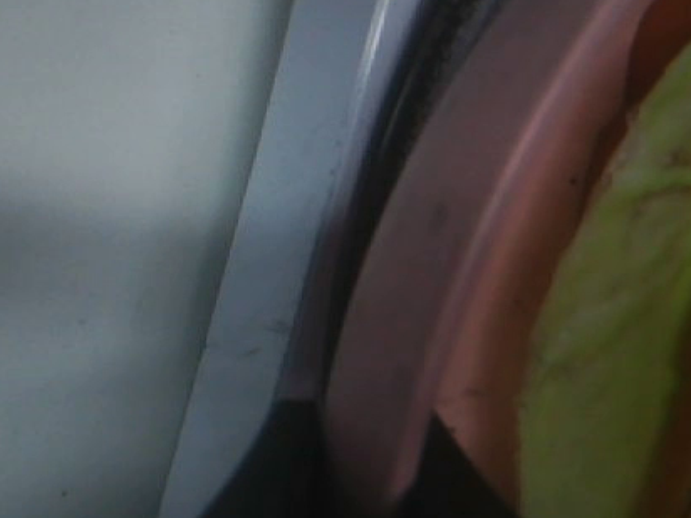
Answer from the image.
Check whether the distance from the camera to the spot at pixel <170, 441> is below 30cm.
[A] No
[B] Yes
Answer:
[B]
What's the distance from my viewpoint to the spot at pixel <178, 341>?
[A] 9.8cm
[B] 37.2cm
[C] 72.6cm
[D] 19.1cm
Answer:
[D]
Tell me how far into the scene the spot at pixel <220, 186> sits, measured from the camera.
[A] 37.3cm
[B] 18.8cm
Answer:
[B]
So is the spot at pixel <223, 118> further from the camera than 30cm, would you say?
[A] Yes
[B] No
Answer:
[B]
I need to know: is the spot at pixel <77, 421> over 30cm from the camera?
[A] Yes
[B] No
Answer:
[B]
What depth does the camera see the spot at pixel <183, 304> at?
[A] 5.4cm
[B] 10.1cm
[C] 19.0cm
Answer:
[C]
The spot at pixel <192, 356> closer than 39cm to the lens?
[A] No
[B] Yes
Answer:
[B]
